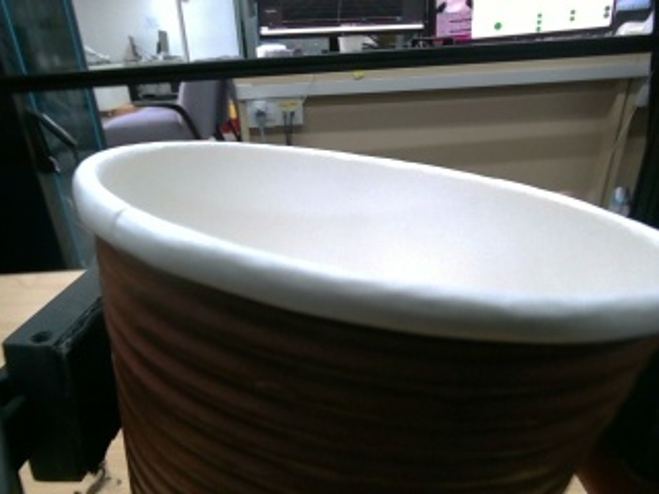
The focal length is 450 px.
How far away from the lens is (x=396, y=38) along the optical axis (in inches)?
63.96

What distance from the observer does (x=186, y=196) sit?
10.8 centimetres

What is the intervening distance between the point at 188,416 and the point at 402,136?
1430 millimetres

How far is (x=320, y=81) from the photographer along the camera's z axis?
1.316m

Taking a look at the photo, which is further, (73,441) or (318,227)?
(318,227)

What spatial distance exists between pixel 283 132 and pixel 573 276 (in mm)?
1342

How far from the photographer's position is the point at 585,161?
148.5 cm

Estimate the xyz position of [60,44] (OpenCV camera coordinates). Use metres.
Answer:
(-0.928, -0.701, 1.484)

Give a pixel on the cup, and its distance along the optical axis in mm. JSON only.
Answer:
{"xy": [386, 340], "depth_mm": 44}

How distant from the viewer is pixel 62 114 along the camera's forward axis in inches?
58.03

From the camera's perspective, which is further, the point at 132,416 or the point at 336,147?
the point at 336,147

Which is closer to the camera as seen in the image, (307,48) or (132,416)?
(132,416)

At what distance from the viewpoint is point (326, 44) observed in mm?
1633

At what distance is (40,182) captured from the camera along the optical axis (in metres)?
1.232

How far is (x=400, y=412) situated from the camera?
0.158 feet

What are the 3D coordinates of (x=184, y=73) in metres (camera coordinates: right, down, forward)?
(-0.308, -0.369, 0.930)

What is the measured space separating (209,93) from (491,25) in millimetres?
2192

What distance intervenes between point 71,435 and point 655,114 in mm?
1350
